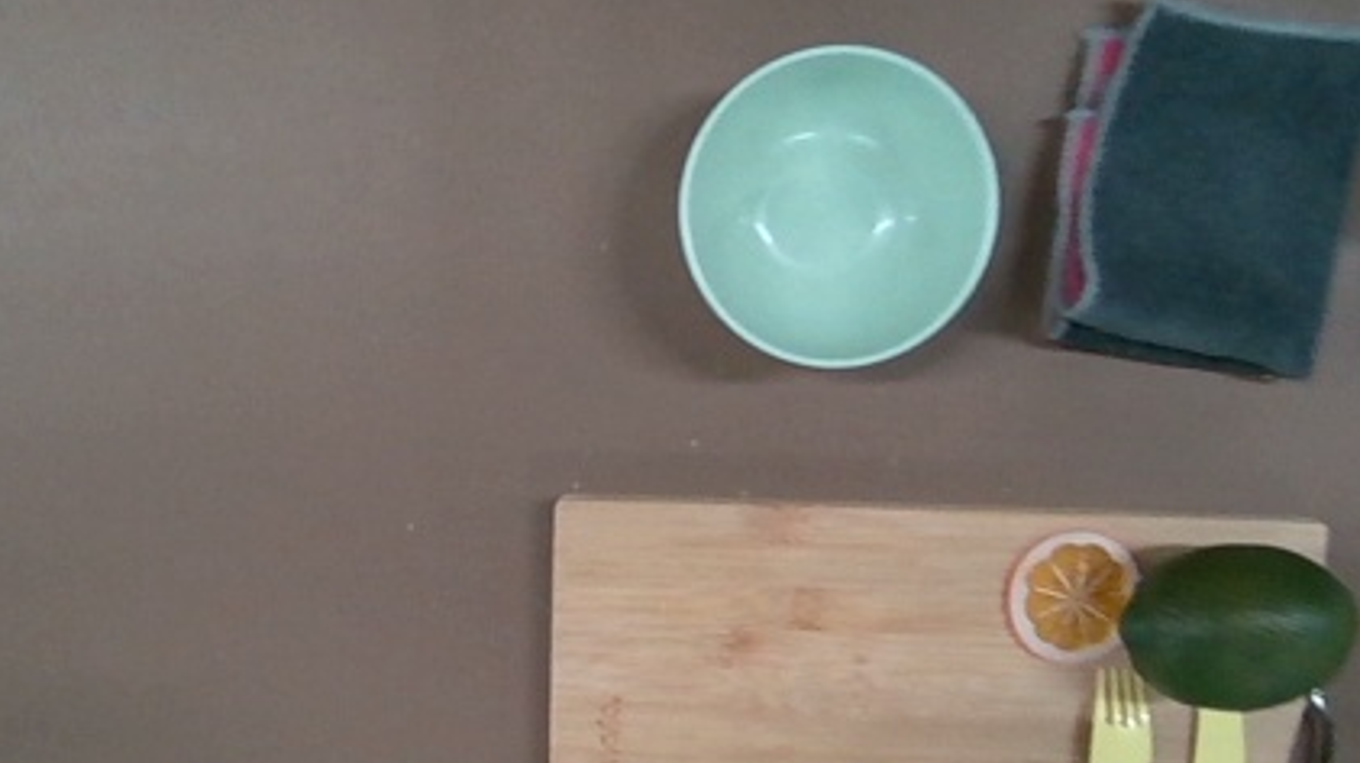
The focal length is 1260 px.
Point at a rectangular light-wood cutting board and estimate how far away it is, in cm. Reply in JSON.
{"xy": [815, 745], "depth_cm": 55.3}
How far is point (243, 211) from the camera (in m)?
0.54
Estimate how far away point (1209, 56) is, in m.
0.50
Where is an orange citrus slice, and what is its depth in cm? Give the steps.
Position in the image: (1074, 583)
Opposite edges: (1049, 656), (1088, 533)
Apparent size = √((1088 − 1049)² + (656 − 533)²) = 129 px
Physical size ≈ 5.5 cm
Distance from the camera = focal length × physical size / apparent size = 1260 × 5.5 / 129 = 53.7 cm
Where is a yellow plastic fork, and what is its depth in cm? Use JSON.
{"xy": [1122, 745], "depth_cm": 53.7}
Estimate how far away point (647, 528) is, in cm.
54.1
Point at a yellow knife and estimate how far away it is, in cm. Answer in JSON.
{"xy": [1222, 745], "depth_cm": 54.1}
